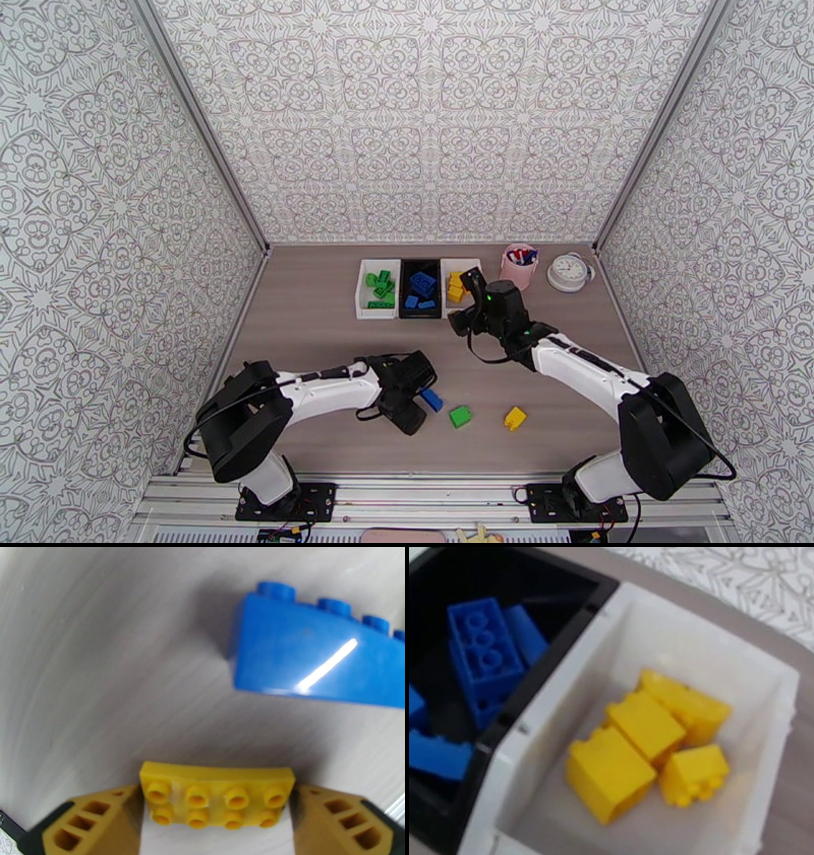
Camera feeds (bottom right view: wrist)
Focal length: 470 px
### Judge whether point (x=527, y=574) lies more than 5 in away from the camera.
yes

### Which one is deeper in the image, point (x=762, y=560) or point (x=804, y=823)?
point (x=762, y=560)

### How far off is point (x=501, y=677) from whoever took this picture in inches?
about 10.4 in

### Checking: how far is point (x=459, y=622) from my camera right now in inches?
about 11.4 in

### I'd like the distance from the camera to point (x=605, y=823). I need it in inches.
about 10.3 in

